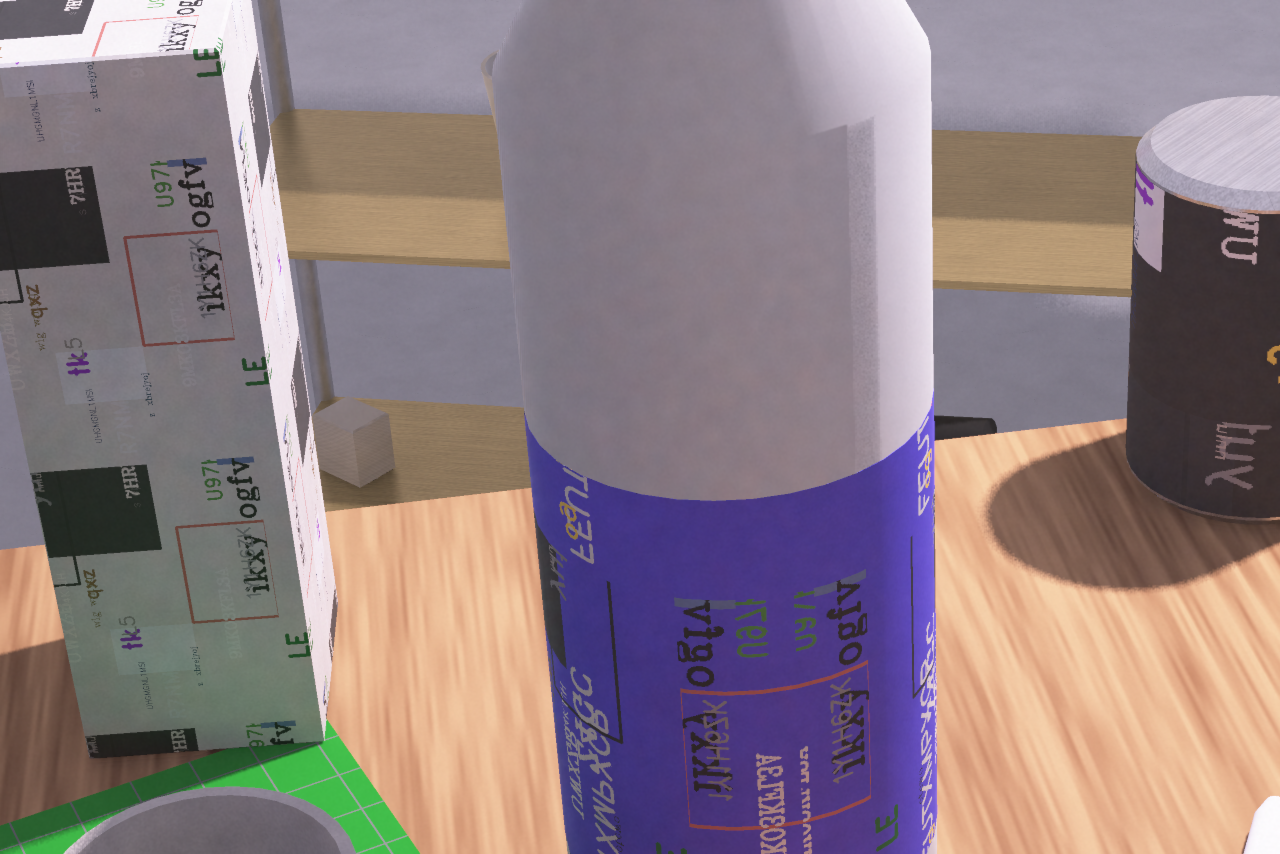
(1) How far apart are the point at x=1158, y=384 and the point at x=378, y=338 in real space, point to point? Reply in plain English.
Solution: About 6.5ft, straight-line.
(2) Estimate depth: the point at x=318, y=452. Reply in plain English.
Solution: About 6.6ft.
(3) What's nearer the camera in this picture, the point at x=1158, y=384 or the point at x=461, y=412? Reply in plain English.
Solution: That would be the point at x=1158, y=384.
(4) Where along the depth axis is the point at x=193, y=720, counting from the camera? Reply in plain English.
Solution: 2.4ft or so.
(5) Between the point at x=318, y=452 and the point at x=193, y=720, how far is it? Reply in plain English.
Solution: About 4.2ft.
